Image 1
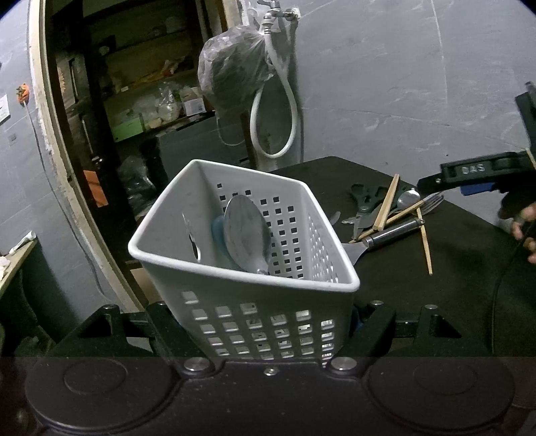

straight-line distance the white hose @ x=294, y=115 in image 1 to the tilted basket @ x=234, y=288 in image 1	31.5in
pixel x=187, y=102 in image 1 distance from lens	66.6in
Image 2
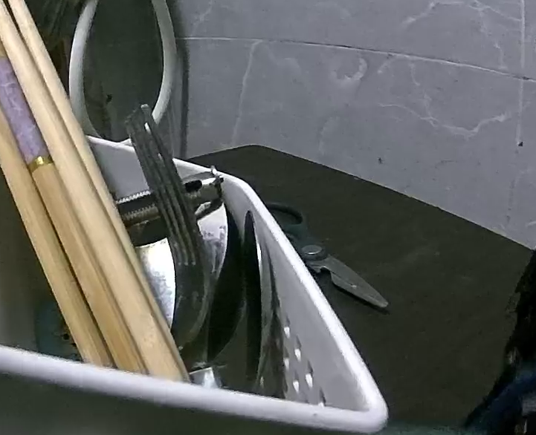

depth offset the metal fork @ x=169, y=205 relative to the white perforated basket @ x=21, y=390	3.1in
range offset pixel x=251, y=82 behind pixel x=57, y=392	26.2in
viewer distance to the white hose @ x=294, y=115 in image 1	30.3in
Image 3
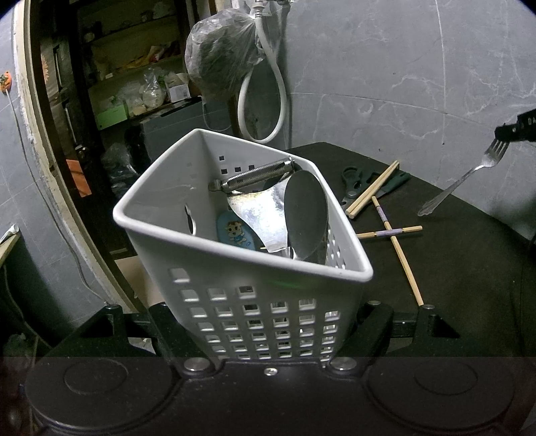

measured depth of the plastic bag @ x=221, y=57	21.5in
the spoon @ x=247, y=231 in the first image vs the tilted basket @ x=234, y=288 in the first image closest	the tilted basket
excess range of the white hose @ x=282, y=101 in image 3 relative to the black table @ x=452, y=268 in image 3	19.4in
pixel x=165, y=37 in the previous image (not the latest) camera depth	30.3in
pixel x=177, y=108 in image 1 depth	68.1in
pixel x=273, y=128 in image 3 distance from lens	33.3in
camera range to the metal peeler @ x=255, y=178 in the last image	6.8in
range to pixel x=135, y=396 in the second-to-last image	2.5in
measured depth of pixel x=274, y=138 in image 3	34.4in
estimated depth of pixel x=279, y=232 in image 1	7.9in
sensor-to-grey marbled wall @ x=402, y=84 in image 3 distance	14.9in
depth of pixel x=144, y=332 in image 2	4.4in
